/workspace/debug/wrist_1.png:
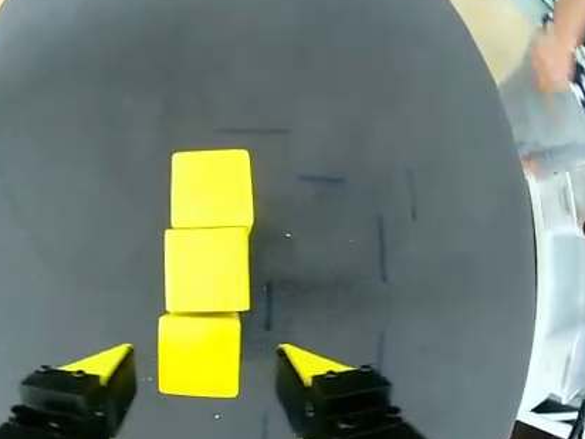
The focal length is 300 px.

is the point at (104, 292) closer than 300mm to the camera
Yes.
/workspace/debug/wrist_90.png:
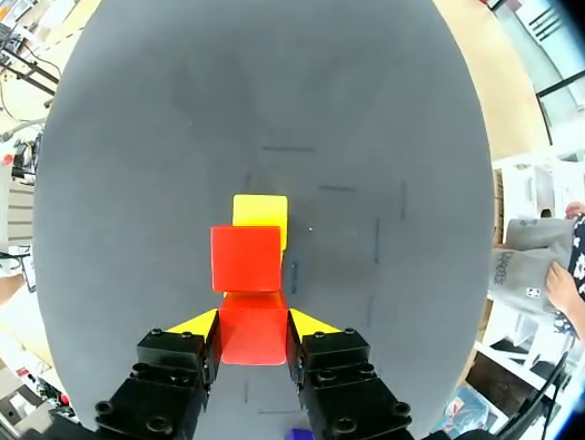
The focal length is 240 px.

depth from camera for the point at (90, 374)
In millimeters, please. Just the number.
189
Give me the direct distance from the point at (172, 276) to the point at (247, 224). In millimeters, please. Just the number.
133
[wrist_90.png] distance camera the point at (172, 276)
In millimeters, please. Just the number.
206
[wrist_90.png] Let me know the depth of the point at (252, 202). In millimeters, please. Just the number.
129
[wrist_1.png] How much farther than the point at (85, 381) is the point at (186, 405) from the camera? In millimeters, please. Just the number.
103
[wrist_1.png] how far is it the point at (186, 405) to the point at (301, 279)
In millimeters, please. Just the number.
116
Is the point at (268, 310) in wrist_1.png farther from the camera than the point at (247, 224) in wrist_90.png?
Yes.
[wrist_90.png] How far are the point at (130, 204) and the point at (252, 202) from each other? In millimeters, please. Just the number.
163
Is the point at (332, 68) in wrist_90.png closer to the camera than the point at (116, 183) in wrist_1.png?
No.
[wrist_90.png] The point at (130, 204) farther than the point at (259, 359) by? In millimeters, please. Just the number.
108
